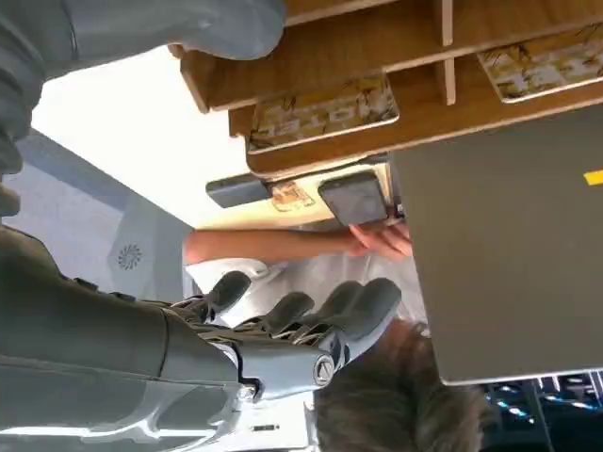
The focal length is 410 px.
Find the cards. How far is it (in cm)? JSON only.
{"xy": [325, 112], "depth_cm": 14.7}
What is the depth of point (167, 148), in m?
0.405
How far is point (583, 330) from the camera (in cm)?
25.2
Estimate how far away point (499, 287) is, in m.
0.275
